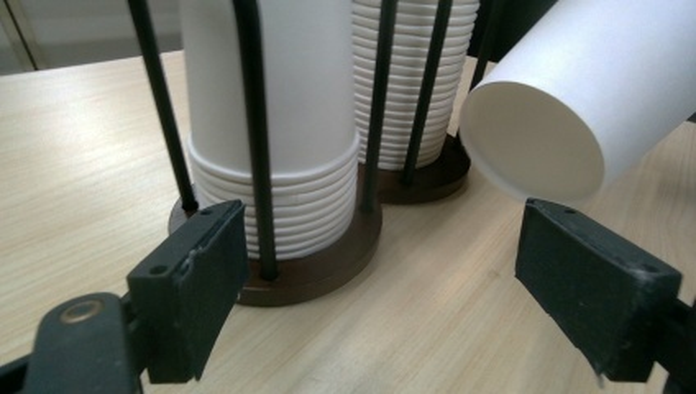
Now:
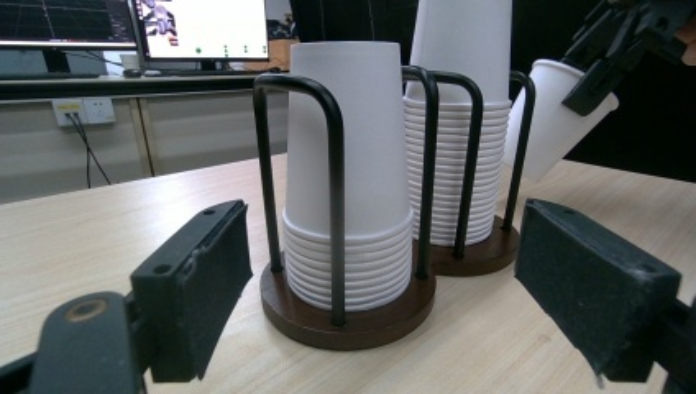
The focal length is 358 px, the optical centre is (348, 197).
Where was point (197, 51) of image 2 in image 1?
out of view
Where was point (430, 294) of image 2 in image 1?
[376, 233]
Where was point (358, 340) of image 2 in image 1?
[294, 295]
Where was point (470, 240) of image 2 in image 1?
[420, 163]
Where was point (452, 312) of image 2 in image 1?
[399, 249]
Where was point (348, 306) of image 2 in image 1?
[280, 254]
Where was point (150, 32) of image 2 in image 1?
out of view
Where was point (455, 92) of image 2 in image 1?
out of view
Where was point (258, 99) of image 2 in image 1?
out of view
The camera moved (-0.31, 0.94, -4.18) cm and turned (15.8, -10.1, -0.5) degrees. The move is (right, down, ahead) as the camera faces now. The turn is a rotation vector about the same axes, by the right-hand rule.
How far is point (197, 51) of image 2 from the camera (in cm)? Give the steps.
Same point in image 1: out of view, so can't triangulate
Depth ≈ 171.0 cm
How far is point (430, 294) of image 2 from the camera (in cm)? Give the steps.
Same point in image 1: (376, 233)
Lens distortion: small
Without the rotation = (376, 233) rotated by (-15.8, 10.1, 0.5) degrees = (445, 342)
Disparity in y = 342 − 294 = 48 px
Pixels from centre = 342 − 197 = 145 px
Depth = (focal length × move down − pixels from centre × move ahead) ÷ disparity = (358 × 0.94 − 145 × (-4.18)) ÷ 48 = (336.52 − (-606.1)) ÷ 48 = 942.62 ÷ 48 = 19.6 cm
